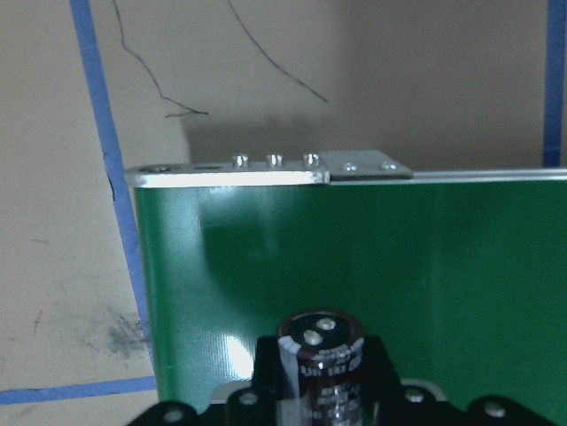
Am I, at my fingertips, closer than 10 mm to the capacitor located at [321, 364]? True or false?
false

